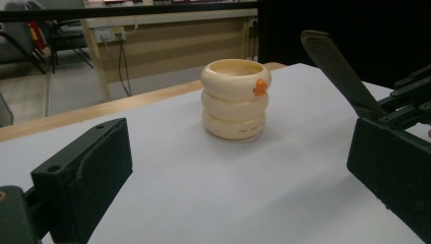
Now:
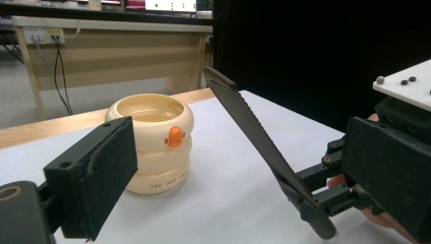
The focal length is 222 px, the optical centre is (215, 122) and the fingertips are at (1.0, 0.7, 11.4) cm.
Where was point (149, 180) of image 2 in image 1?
[237, 126]
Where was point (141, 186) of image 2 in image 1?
[231, 131]
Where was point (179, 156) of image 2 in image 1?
[260, 107]
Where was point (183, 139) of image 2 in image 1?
[266, 91]
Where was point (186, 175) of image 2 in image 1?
[263, 126]
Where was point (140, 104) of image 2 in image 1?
[223, 68]
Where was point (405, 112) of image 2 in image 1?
out of view
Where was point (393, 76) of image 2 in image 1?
out of view
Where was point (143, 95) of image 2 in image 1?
[225, 60]
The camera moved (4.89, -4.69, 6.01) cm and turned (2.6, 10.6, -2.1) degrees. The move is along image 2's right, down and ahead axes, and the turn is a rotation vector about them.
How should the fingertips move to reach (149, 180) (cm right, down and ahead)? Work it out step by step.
In image 1: (237, 126)
Lens distortion: small
Without the rotation = (237, 126) rotated by (-2.6, -10.6, 2.1) degrees = (195, 136)
Shift in x = 195 − 149 = 46 px
Pixels from centre = 195 − 215 = -20 px
Depth = (focal length × move right − pixels from centre × move ahead) ÷ shift = (222 × 4.89 − (-20) × 6.01) ÷ 46 = (1085.58 − (-120.2)) ÷ 46 = 1205.78 ÷ 46 = 26.2 cm
Right of the camera = (x − centre x) × depth ÷ focal length = (149 − 215) × 26.2 ÷ 222 = -7.8 cm
Down from the camera = (y − centre y) × depth ÷ focal length = (180 − 122) × 26.2 ÷ 222 = 6.8 cm
From the fingertips = (right, down, depth) − fingertips = (-7.8, 6.8, 26.2) − (1.0, 0.7, 11.4) = (-8.8, 6.1, 14.8) cm
Would the fingertips close on that exact spot? no
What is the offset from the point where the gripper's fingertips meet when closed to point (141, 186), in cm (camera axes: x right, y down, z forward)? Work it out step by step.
In image 1: (231, 131)
Lens distortion: small
Without the rotation = (231, 131) rotated by (-2.6, -10.6, 2.1) degrees = (189, 141)
Shift in x = 189 − 141 = 48 px
Pixels from centre = 189 − 215 = -26 px
Depth = (focal length × move right − pixels from centre × move ahead) ÷ shift = (222 × 4.89 − (-26) × 6.01) ÷ 48 = (1085.58 − (-156.26)) ÷ 48 = 1241.84 ÷ 48 = 25.9 cm
Right of the camera = (x − centre x) × depth ÷ focal length = (141 − 215) × 25.9 ÷ 222 = -8.6 cm
Down from the camera = (y − centre y) × depth ÷ focal length = (186 − 122) × 25.9 ÷ 222 = 7.5 cm
From the fingertips = (right, down, depth) − fingertips = (-8.6, 7.5, 25.9) − (1.0, 0.7, 11.4) = (-9.6, 6.8, 14.5) cm
Would the fingertips close on that exact spot? no
